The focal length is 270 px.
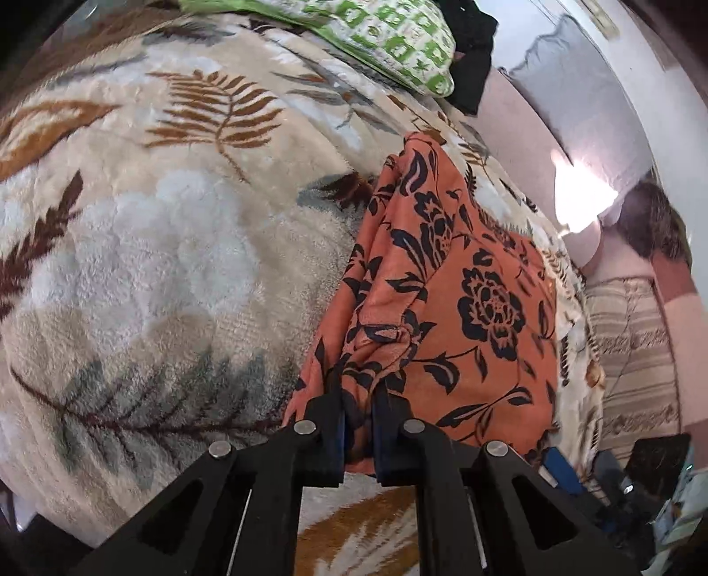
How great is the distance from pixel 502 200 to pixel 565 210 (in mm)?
319

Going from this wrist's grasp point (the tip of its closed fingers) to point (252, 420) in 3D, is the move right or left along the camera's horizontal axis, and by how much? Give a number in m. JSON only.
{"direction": "left", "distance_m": 0.047}

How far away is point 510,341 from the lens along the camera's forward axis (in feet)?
0.576

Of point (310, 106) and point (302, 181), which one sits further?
point (310, 106)

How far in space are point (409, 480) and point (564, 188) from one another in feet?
2.599

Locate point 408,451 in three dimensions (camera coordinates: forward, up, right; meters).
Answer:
(0.071, -0.044, 0.016)

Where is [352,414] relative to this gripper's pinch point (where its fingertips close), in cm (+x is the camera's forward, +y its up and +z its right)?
(-3.8, -0.5, 0.0)

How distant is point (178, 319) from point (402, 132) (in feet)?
1.135

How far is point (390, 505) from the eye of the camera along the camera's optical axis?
0.444 feet

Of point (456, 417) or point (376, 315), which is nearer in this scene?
point (376, 315)

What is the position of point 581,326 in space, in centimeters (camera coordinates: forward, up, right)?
(56.4, -6.2, 64.7)

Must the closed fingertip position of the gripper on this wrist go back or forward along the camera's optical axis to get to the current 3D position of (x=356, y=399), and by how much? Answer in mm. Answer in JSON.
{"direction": "back", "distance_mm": 34}

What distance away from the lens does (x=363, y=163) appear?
0.232 meters

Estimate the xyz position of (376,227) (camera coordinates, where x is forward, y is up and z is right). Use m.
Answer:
(0.168, 0.049, 0.015)

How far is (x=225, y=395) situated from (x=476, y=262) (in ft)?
0.598

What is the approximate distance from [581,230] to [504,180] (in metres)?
0.336

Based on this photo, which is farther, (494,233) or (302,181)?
(494,233)

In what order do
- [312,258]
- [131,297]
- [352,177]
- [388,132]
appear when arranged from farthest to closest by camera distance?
[388,132], [352,177], [312,258], [131,297]

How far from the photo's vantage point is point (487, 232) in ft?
0.733

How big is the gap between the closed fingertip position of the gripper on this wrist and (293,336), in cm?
3.7

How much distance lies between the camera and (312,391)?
117 mm

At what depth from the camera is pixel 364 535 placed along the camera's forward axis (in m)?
0.121

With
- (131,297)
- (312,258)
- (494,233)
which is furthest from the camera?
(494,233)

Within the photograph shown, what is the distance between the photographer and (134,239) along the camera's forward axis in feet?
0.329

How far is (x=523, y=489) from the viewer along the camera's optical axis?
50 millimetres

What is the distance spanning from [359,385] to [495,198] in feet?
1.553

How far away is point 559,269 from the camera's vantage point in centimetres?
55.4
